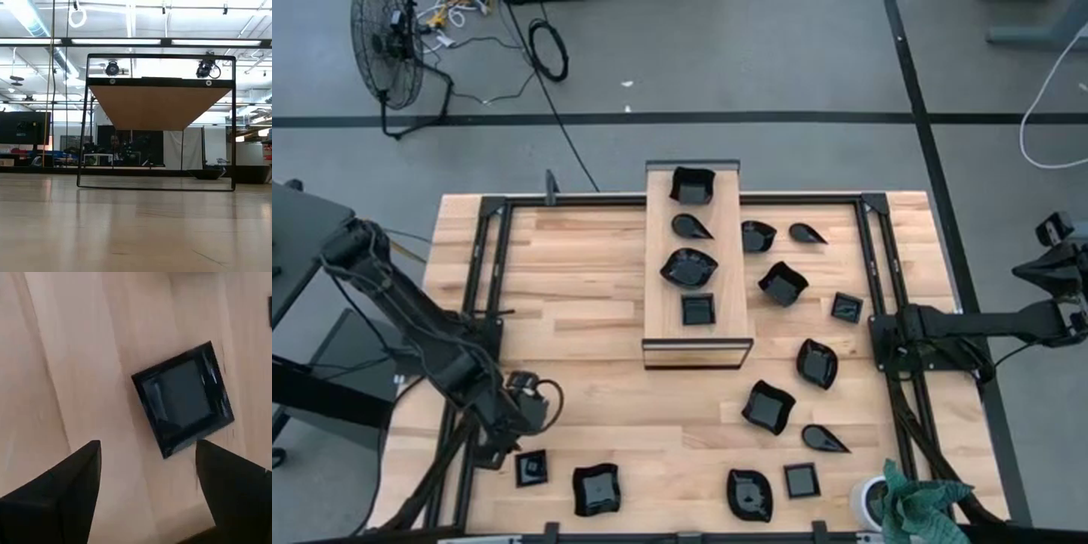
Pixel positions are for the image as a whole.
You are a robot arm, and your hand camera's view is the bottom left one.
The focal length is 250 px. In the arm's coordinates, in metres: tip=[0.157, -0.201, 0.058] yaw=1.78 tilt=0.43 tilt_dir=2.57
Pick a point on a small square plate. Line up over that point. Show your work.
Small square plate: at (184, 398)
Spot straight below the gripper: (113, 433)
Error right in the image ≈ 0.050 m
Error up in the image ≈ 0.025 m
Image right, in the arm's axes = (cos(yaw), sin(yaw)) = (cos(1.78), sin(1.78)) = (-0.208, 0.978)
Image up, in the arm's axes = (-sin(yaw), cos(yaw)) = (-0.978, -0.208)
Move = error right × image right + error up × image up = 0.050 × (-0.208, 0.978) + 0.025 × (-0.978, -0.208) = (-0.035, 0.044) m
Target = tip + move = (0.157, -0.201) + (-0.035, 0.044) = (0.122, -0.157) m
Distance to move = √((-0.035)² + 0.044²) = 0.056 m
Already lined up (within 0.02 m)? 0.056 ≥ 0.02, so no
